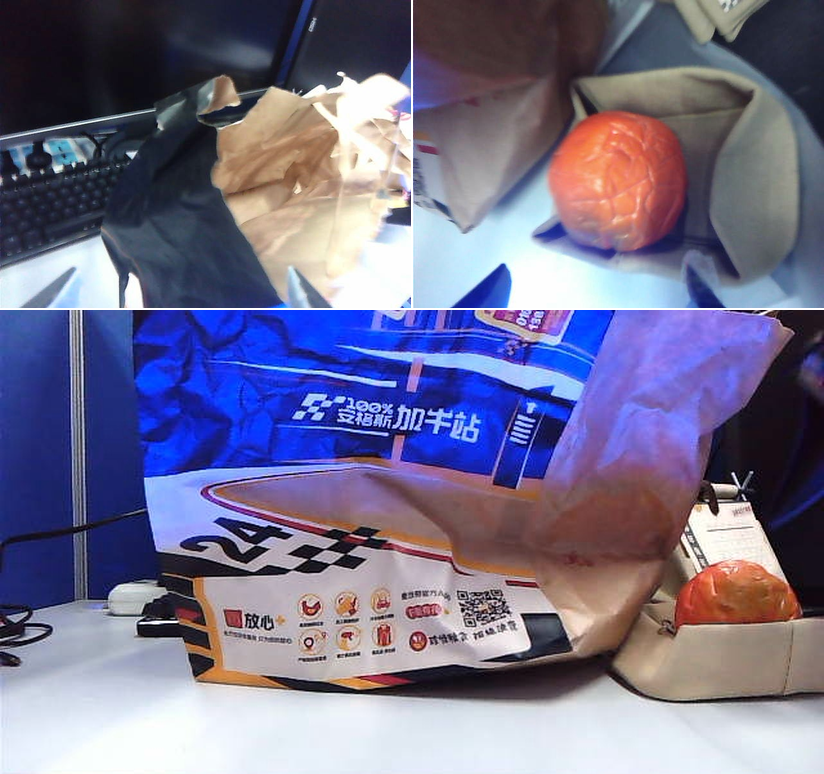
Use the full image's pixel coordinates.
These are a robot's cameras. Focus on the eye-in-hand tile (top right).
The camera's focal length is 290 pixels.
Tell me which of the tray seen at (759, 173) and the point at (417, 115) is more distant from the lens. The point at (417, 115) is more distant.
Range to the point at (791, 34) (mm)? Approximately 182 millimetres.
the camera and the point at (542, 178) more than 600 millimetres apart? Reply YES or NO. NO
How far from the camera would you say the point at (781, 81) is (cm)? Roughly 17.9 centimetres.
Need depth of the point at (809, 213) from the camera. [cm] The depth is 15.7 centimetres.
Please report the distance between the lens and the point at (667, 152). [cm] Estimated at 14.1 centimetres.
